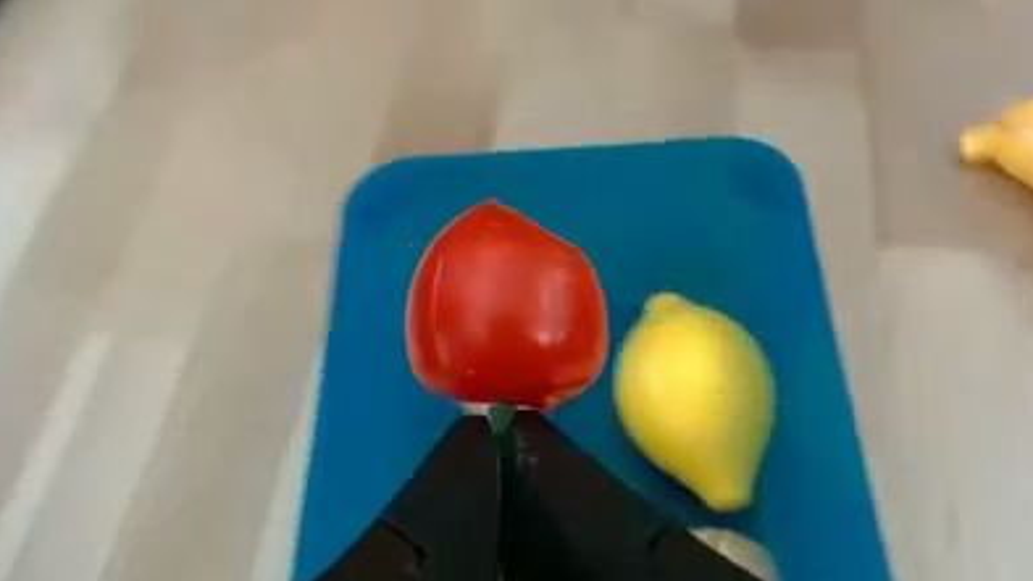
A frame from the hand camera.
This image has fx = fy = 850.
Set down on a tray, which would leave more free space on it, the small red tomato located at x=503, y=298 or the yellow lemon located at x=689, y=379?
the small red tomato
To push the yellow lemon located at x=689, y=379 off the nearer of the photo's left and right edges, which side of it do I poke, left or right?
left
In 'from the camera, the yellow lemon located at x=689, y=379 is on the ___ of the small red tomato located at x=503, y=298', which option is correct, left or right?
right
Suppose the right arm holds the yellow lemon located at x=689, y=379 and the left arm holds the small red tomato located at x=503, y=298, each across its width. Which arm has its fingers farther apart, left arm or right arm?
right arm
